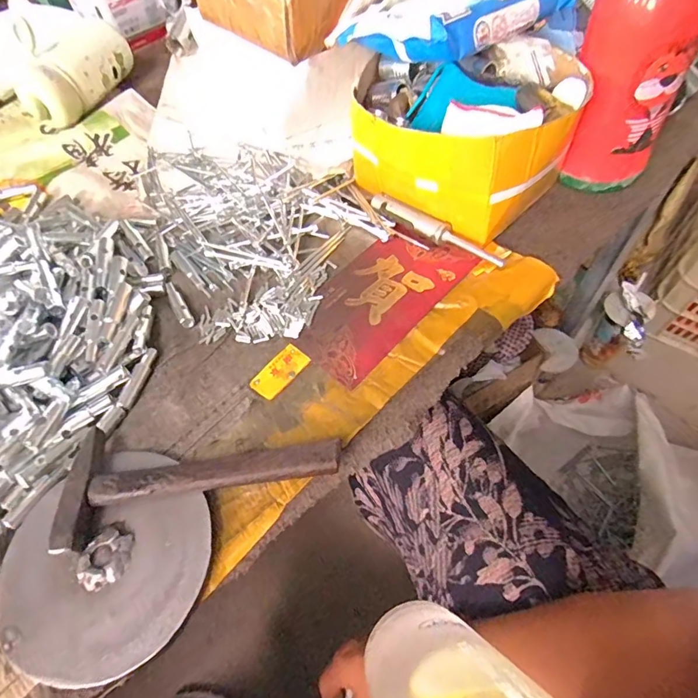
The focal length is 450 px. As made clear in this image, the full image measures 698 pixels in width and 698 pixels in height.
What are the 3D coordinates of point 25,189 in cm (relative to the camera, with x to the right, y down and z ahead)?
(-35.3, -17.4, 49.0)

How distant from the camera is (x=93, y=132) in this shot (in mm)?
532

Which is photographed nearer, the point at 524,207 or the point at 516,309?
the point at 516,309

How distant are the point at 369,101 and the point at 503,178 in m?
0.15

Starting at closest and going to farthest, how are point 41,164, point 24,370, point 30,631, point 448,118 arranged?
point 30,631, point 24,370, point 448,118, point 41,164

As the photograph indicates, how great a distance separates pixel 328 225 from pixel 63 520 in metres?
0.31

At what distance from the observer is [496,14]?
35.9 centimetres

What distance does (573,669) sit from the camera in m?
0.32

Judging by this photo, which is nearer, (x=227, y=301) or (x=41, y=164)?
(x=227, y=301)

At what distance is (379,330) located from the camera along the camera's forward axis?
351 mm

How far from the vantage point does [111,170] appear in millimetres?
501

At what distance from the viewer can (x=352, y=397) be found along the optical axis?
323 mm

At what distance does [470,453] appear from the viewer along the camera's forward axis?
1.307 feet

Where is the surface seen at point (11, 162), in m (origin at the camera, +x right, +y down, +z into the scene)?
(-0.391, -0.216, 0.520)

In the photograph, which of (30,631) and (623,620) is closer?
(30,631)

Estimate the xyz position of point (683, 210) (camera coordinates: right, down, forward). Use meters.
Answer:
(0.746, -0.309, 1.001)

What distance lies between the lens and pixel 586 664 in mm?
313

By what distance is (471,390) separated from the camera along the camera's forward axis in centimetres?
70.4

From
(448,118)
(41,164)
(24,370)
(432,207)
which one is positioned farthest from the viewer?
(41,164)

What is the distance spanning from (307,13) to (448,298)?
0.27 metres

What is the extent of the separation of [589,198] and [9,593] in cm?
52.5

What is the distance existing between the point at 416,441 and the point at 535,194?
0.807 ft

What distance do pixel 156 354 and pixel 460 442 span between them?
26.9cm
